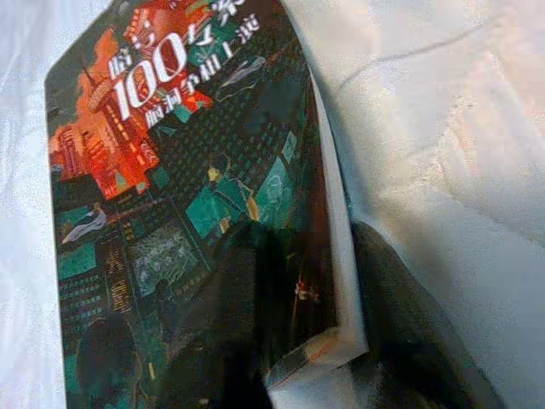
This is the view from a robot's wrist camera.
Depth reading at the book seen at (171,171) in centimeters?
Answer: The range from the camera to the book seen at (171,171) is 13cm.
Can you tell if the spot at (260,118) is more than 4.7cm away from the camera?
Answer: Yes.
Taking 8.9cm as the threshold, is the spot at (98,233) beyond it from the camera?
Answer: Yes.
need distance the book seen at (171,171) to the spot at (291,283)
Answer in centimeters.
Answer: Going straight from the book seen at (171,171) to the spot at (291,283) covers 7cm.
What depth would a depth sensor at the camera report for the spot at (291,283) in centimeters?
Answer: Seen from the camera, the spot at (291,283) lies at a depth of 8cm.
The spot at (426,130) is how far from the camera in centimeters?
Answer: The scene depth at the spot at (426,130) is 9cm.
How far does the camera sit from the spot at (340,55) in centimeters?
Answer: The spot at (340,55) is at a depth of 11cm.
